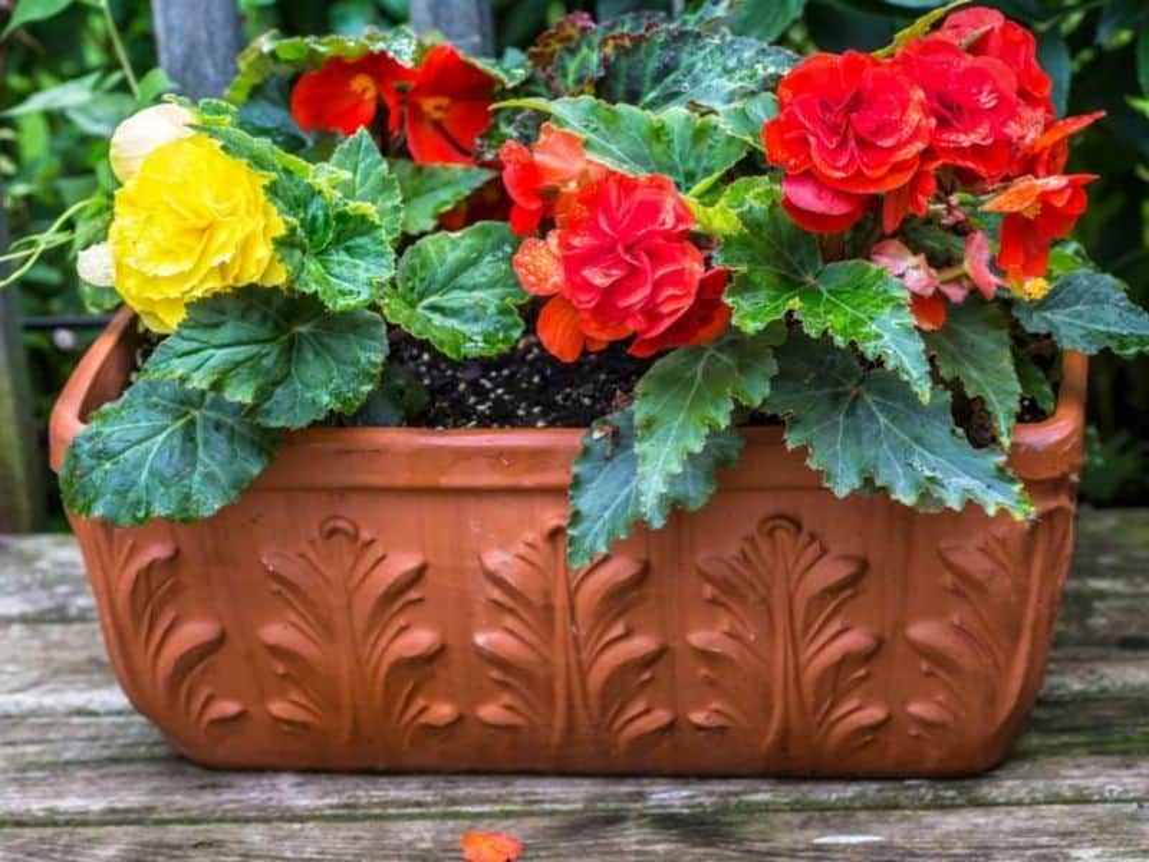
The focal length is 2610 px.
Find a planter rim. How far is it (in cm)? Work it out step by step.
Position in the image: (509, 444)
Edge pixels: (49, 430), (1076, 451)
Apparent span = √((1076 - 49)² + (451 - 430)²) = 1027 px
Actual span ≈ 45.9 cm
Depth = focal length · actual span / apparent span = 2610 · 45.9 / 1027 = 116.6 cm
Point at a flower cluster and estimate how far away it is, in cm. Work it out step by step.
Position in the image: (606, 253)
Edge pixels: (506, 144), (692, 342)
Apparent span = √((692 - 506)² + (342 - 144)²) = 272 px
Actual span ≈ 11.8 cm
Depth = focal length · actual span / apparent span = 2610 · 11.8 / 272 = 113.2 cm
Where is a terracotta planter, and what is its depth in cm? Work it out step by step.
Position in the image: (562, 654)
Edge pixels: (95, 589), (1050, 625)
Apparent span = √((1050 - 95)² + (625 - 589)²) = 956 px
Actual span ≈ 44.0 cm
Depth = focal length · actual span / apparent span = 2610 · 44.0 / 956 = 120.1 cm
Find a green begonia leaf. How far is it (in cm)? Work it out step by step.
Position in the image: (884, 433)
Edge pixels: (777, 375), (1030, 513)
Apparent span = √((1030 - 777)² + (513 - 375)²) = 288 px
Actual span ≈ 12.3 cm
Depth = focal length · actual span / apparent span = 2610 · 12.3 / 288 = 111.5 cm
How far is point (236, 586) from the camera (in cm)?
121.1
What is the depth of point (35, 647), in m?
1.403
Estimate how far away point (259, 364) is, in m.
1.143
